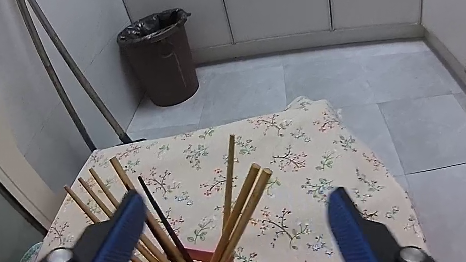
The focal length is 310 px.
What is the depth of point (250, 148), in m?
0.52
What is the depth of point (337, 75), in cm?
110.8
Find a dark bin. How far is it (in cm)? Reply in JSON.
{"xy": [160, 58], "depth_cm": 103.6}
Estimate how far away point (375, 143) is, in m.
0.82
